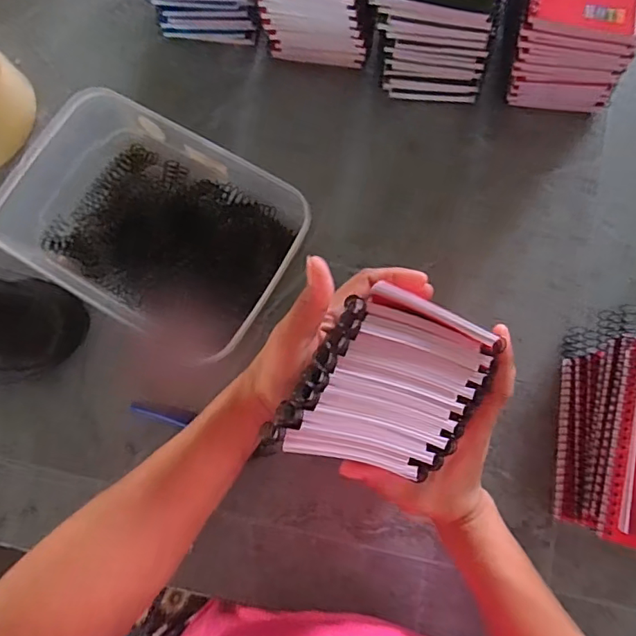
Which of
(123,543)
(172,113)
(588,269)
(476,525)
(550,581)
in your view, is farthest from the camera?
(172,113)

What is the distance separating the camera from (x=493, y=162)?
0.460 metres

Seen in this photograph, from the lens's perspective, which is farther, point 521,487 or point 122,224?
point 122,224

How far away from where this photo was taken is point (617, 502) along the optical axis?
321 mm

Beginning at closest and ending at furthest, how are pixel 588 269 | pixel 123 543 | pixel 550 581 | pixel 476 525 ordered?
pixel 123 543 → pixel 476 525 → pixel 550 581 → pixel 588 269

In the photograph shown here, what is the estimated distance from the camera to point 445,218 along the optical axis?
455 millimetres

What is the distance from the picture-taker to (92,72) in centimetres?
53.1

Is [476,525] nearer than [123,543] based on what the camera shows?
No

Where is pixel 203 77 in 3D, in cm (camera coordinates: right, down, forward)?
(-11.4, -24.3, 51.5)

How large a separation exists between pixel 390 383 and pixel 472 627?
0.231 m

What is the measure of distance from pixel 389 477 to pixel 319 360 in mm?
84

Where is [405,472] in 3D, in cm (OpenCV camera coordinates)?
(5.2, 9.0, 29.0)

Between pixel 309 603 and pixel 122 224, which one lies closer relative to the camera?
pixel 309 603

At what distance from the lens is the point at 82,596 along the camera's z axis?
285mm

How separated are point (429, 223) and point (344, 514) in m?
0.265

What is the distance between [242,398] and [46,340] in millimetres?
220

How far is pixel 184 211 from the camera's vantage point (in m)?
0.454

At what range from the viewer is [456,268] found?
444 mm

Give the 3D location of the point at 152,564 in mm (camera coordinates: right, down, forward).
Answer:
(-96, 144, 304)

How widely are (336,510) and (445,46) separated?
407 millimetres

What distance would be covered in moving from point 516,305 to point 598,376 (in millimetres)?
89

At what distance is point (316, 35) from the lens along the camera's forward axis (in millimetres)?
457

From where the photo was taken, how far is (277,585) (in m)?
0.411
